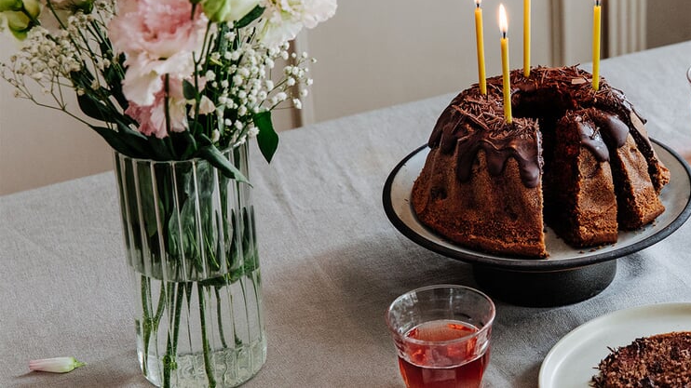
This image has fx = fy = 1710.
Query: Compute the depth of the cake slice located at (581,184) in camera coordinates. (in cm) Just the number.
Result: 148.2
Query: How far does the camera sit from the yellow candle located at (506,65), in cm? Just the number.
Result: 145.5
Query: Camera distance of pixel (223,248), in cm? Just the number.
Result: 135.2
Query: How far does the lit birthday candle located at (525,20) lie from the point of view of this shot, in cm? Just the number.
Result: 151.7
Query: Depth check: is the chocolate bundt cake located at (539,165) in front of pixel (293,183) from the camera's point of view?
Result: yes
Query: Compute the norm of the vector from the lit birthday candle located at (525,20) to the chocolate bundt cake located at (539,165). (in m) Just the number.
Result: 0.141
